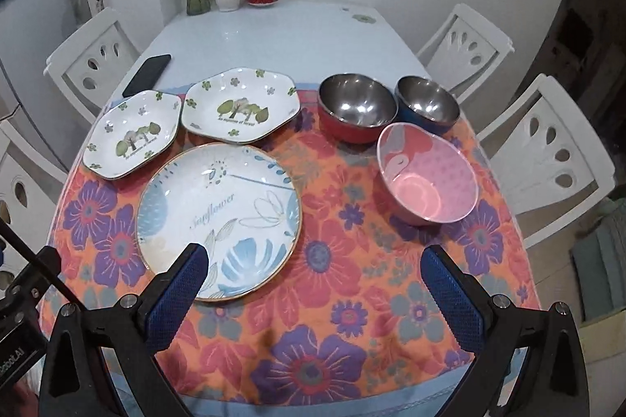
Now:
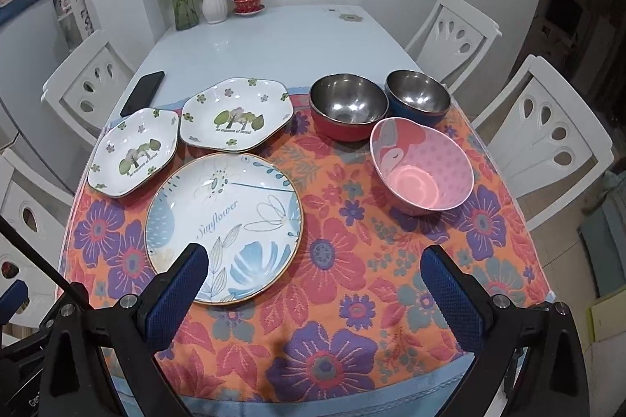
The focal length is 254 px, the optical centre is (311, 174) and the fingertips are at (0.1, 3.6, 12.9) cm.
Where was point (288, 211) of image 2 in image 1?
[286, 210]
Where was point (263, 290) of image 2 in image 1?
[254, 289]
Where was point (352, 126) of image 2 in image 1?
[358, 128]
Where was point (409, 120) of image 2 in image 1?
[417, 127]
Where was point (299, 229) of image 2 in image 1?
[296, 229]
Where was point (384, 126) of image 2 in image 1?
[392, 131]
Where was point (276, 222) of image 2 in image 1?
[273, 220]
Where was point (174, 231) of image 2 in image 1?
[167, 220]
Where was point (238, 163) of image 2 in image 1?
[239, 155]
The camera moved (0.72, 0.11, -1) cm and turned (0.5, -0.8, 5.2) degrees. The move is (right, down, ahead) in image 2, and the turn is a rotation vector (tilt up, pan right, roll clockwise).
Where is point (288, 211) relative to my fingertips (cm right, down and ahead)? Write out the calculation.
In image 1: (286, 210)
Lens distortion: small
Without the rotation = (286, 210) rotated by (-0.5, 0.8, -5.2) degrees = (293, 214)
Parallax in x = 293 - 288 = 5 px, too small to triangulate
Estimated depth: about 30.4 cm
Right of the camera = (x - centre x) * depth / focal length = (288 - 311) * 30.4 / 254 = -2.8 cm
Down from the camera = (y - centre y) * depth / focal length = (211 - 174) * 30.4 / 254 = 4.4 cm
Offset = (right, down, depth) - fingertips = (-2.8, 4.4, 30.4) - (0.1, 3.6, 12.9) = (-2.9, 0.8, 17.5) cm
Between the fingers? no
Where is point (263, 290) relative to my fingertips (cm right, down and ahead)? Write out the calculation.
In image 1: (254, 289)
Lens distortion: small
Without the rotation = (254, 289) rotated by (-0.5, 0.8, -5.2) degrees = (268, 296)
Parallax in y = 296 - 290 = 6 px, too small to triangulate
Estimated depth: about 23.5 cm
Right of the camera: about -4.8 cm
Down from the camera: about 11.6 cm
Offset = (right, down, depth) - fingertips = (-4.8, 11.6, 23.5) - (0.1, 3.6, 12.9) = (-4.9, 8.0, 10.6) cm
Between the fingers? no
